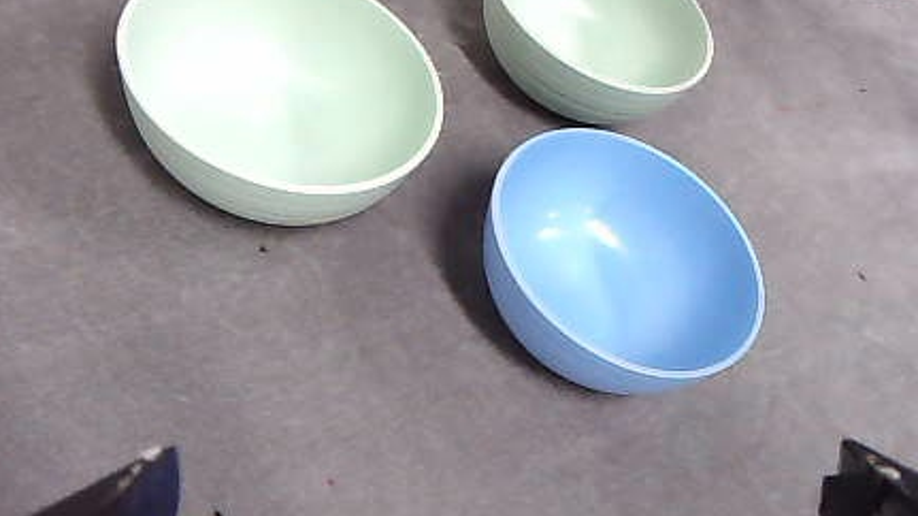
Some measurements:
the blue bowl at (623,269) distance along gripper axis: 34.9 cm.
the blue bowl at (623,269) side relative to gripper (left/right): Right.
